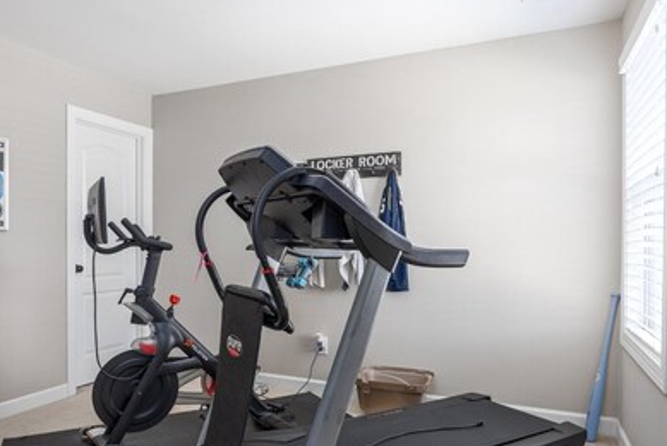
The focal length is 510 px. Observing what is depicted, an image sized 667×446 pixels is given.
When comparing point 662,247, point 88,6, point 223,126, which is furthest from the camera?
point 223,126

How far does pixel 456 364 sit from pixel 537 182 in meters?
1.28

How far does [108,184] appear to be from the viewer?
3.97 meters

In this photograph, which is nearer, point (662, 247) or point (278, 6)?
point (662, 247)

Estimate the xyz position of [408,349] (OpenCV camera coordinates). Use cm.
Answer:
(51, 87, 355)

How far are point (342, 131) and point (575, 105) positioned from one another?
4.91 ft

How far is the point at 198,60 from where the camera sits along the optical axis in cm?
364

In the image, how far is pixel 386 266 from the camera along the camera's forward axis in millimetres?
1724

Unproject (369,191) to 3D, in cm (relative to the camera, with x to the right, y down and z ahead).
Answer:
(24, -22, 369)

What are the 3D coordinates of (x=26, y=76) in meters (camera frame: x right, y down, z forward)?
(-2.05, -0.97, 3.29)

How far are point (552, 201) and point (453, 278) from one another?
766mm

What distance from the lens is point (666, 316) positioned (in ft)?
6.59

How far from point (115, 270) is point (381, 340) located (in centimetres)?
218

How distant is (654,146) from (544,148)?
0.90 meters

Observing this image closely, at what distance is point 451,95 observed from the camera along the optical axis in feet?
11.5

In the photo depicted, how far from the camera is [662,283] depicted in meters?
2.12

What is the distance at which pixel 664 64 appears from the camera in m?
2.21

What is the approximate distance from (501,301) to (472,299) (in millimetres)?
177

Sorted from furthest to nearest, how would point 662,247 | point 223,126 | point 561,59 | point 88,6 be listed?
point 223,126, point 561,59, point 88,6, point 662,247

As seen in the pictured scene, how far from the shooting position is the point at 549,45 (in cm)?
328

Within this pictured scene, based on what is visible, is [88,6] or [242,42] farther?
[242,42]

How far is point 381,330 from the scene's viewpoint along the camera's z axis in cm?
361

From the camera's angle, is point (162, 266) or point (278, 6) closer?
point (278, 6)
